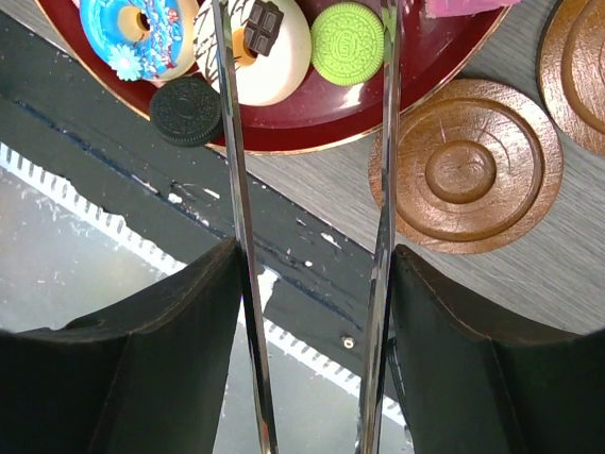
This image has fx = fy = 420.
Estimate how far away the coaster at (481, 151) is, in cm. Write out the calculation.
Real size: about 10.5 cm
Edge pixels: (480, 80), (480, 252)
Apparent size = 252 - 80 = 172 px
Depth = focal length * real size / apparent size = 420 * 10.5 / 172 = 25.6 cm
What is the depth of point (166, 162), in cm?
30.7
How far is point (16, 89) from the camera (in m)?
0.314
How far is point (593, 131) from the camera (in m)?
0.217
